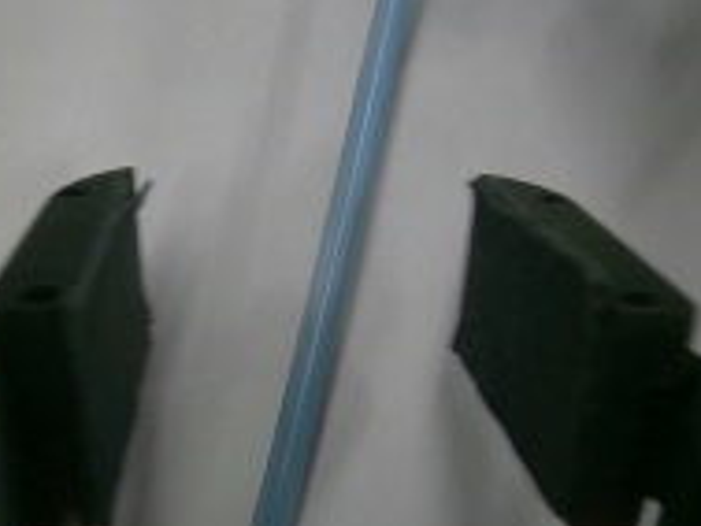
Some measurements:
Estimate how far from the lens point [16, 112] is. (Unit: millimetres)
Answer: Roughly 123 mm
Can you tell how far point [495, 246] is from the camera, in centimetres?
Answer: Roughly 10.2 cm
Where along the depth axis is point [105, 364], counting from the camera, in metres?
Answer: Roughly 0.084 m
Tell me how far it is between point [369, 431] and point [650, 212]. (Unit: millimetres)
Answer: Roughly 65 mm
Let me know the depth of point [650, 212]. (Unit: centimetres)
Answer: Roughly 14.7 cm
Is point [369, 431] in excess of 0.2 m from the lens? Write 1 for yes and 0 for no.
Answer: 0
